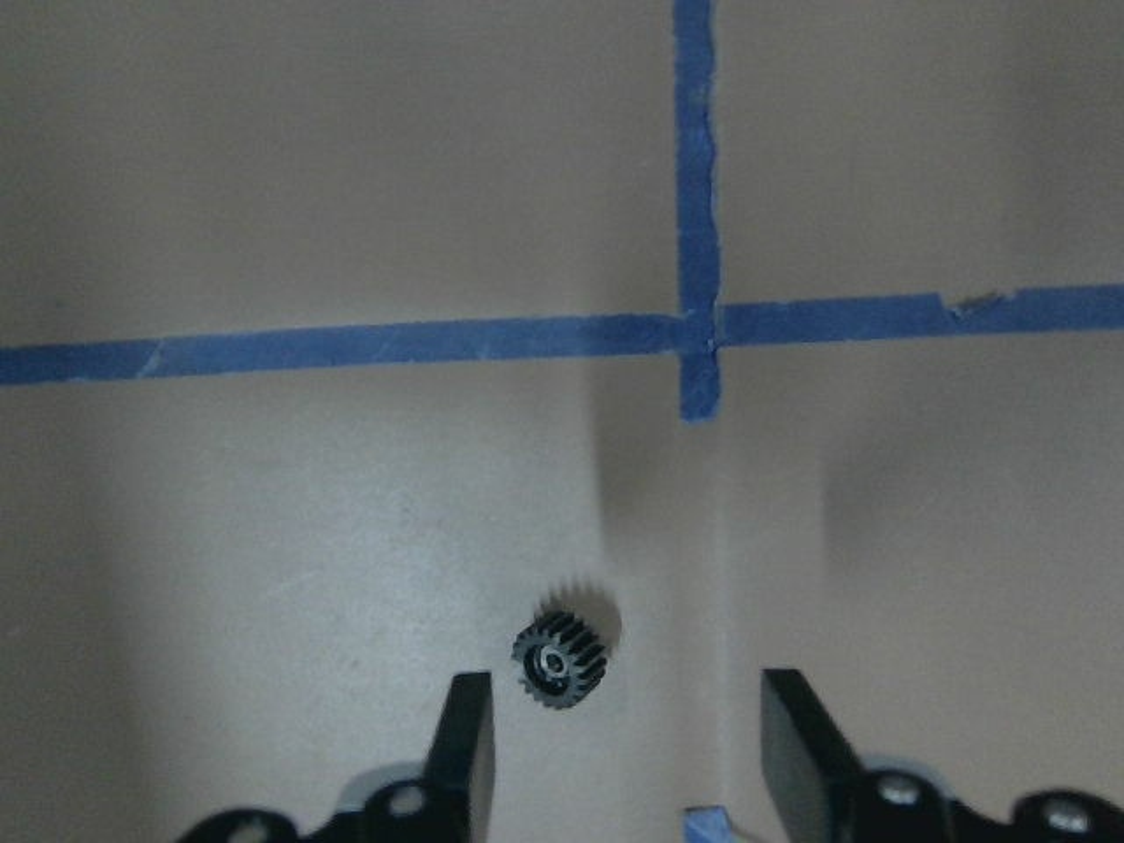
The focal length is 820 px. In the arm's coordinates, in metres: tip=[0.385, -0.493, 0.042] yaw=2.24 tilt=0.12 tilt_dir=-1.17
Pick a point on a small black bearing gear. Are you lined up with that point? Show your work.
Small black bearing gear: at (564, 662)
Spot straight below the gripper: (634, 633)
Offset right in the image: about -0.017 m
Offset up in the image: about -0.006 m
Image right, in the arm's axes = (cos(yaw), sin(yaw)) = (cos(2.24), sin(2.24)) = (-0.620, 0.784)
Image up, in the arm's axes = (-sin(yaw), cos(yaw)) = (-0.784, -0.620)
Move = offset right * image right + offset up * image up = -0.017 * (-0.620, 0.784) + (-0.006) * (-0.784, -0.620) = (0.015, -0.010) m
Target = tip + move = (0.385, -0.493) + (0.015, -0.010) = (0.400, -0.503) m
Length of the move = sqrt(0.015^2 + (-0.010)^2) = 0.018 m
Lined up (within 0.02 m)? 0.018 < 0.02, so yes
